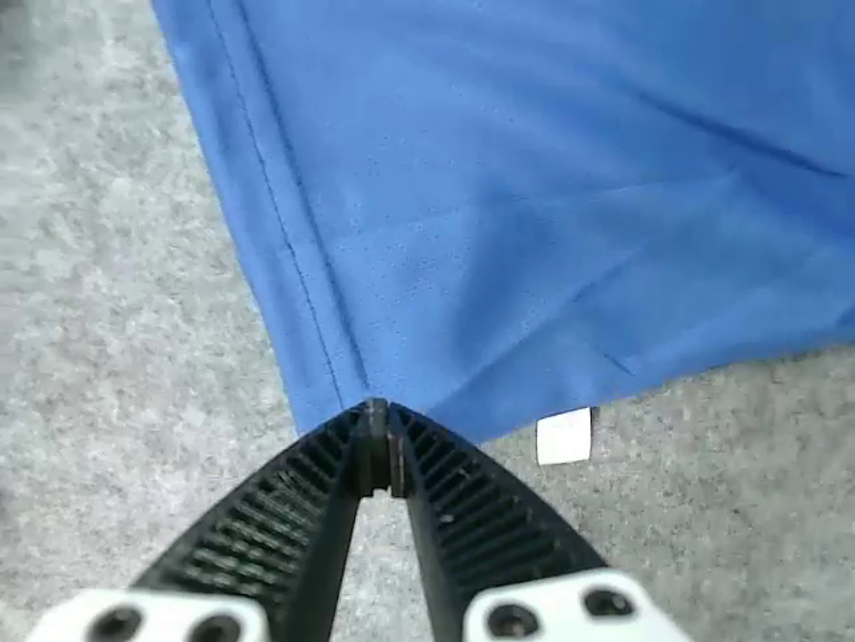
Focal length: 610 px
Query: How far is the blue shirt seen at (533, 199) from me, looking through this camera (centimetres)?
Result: 15.2 centimetres.
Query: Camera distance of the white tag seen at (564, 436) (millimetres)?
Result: 164 millimetres.
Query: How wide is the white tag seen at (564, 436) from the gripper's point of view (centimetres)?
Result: 1.5 centimetres.
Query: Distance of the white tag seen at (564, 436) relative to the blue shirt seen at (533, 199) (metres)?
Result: 0.064 metres.
